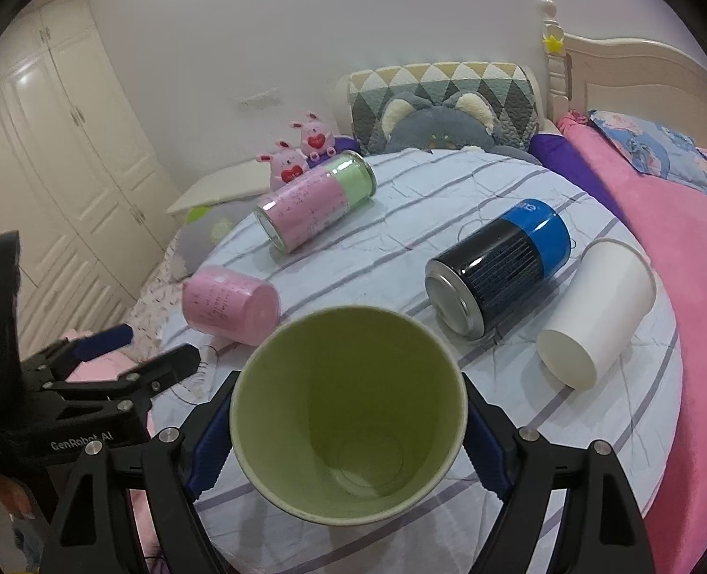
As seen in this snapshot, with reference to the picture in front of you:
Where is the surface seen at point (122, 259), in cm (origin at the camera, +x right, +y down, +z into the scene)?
(-143.1, -19.0, 139.1)

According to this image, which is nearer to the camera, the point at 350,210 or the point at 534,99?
the point at 350,210

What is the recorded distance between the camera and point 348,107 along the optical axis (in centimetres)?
94.1

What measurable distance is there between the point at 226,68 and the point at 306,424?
1.57 meters

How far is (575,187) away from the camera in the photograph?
0.945 ft

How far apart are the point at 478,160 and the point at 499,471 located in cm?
41.5

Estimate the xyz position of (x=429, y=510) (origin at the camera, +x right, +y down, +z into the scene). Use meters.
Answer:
(0.045, 0.129, 0.128)

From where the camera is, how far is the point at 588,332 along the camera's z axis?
122mm

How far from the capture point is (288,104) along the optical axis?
115.4 centimetres

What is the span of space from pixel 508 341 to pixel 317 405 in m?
0.14

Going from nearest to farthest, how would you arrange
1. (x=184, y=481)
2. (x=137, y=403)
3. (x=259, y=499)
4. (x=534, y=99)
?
1. (x=184, y=481)
2. (x=137, y=403)
3. (x=259, y=499)
4. (x=534, y=99)

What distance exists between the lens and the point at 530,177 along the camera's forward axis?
12.39 inches

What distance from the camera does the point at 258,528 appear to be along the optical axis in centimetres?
13.6

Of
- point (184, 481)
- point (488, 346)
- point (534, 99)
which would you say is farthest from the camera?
point (534, 99)

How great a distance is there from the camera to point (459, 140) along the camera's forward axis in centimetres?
75.4

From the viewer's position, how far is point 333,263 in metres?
0.29

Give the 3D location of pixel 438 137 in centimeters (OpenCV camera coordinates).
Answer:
(25.8, -45.4, 77.0)

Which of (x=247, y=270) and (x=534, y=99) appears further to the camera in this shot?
(x=534, y=99)

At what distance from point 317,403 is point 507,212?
0.19 meters

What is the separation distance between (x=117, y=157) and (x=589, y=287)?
2.12 metres

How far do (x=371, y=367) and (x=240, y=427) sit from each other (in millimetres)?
63

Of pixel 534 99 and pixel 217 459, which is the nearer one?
pixel 217 459

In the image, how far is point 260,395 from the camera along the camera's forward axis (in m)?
0.10
